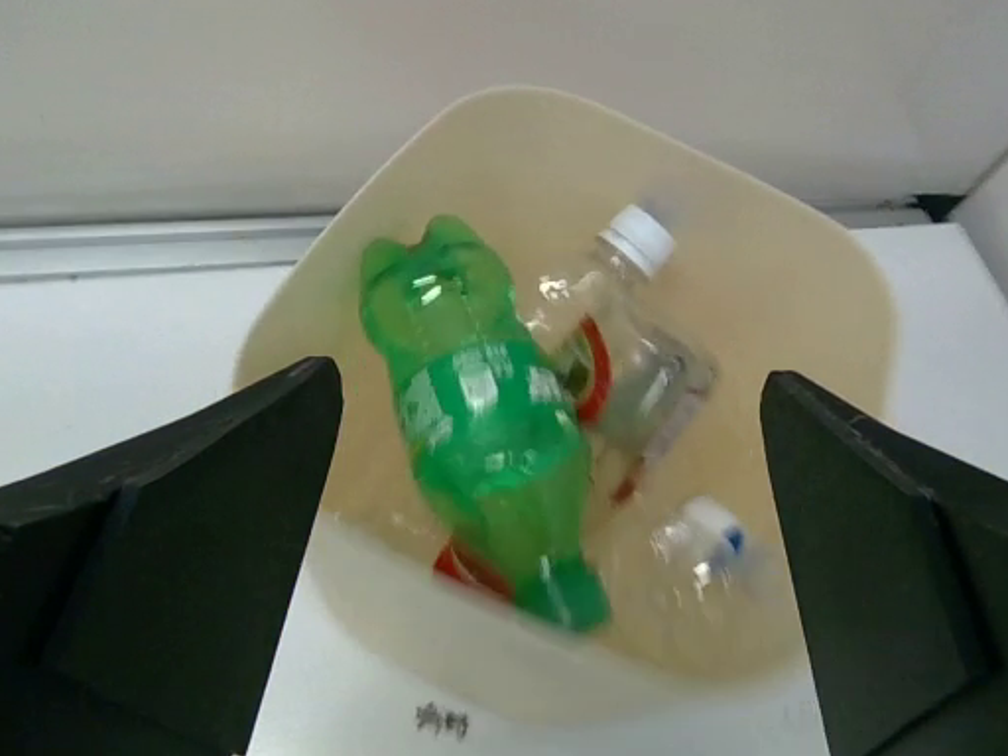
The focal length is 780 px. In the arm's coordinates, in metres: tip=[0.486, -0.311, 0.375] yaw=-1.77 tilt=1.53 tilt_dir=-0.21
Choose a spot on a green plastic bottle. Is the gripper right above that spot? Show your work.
Green plastic bottle: pixel (497, 443)
Going straight down, the gripper lands at: (437, 627)
Offset right in the picture ≈ 0.005 m
Offset up in the picture ≈ 0.039 m
Picture right, in the arm's axes = (cos(yaw), sin(yaw)) = (cos(-1.77), sin(-1.77)) = (-0.198, -0.980)
Picture up, in the arm's axes = (-sin(yaw), cos(yaw)) = (0.980, -0.198)
Move = offset right × picture right + offset up × picture up = 0.005 × (-0.198, -0.980) + 0.039 × (0.980, -0.198) = (0.037, -0.013) m
Goal = tip + move = (0.486, -0.311) + (0.037, -0.013) = (0.523, -0.324) m
Length of the move = √(0.037² + (-0.013)²) = 0.039 m
Lined up (within 0.02 m)? 0.039 ≥ 0.02, so no
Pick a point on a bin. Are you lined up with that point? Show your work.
Bin: pixel (764, 280)
Going straight down, the gripper lands at: (437, 627)
Offset right in the picture ≈ 0.121 m
Offset up in the picture ≈ 0.139 m
Picture right, in the arm's axes = (cos(yaw), sin(yaw)) = (cos(-1.77), sin(-1.77)) = (-0.198, -0.980)
Picture up, in the arm's axes = (-sin(yaw), cos(yaw)) = (0.980, -0.198)
Move = offset right × picture right + offset up × picture up = 0.121 × (-0.198, -0.980) + 0.139 × (0.980, -0.198) = (0.112, -0.146) m
Goal = tip + move = (0.486, -0.311) + (0.112, -0.146) = (0.598, -0.457) m
Length of the move = √(0.112² + (-0.146)²) = 0.184 m
Lined up (within 0.02 m)? 0.184 ≥ 0.02, so no
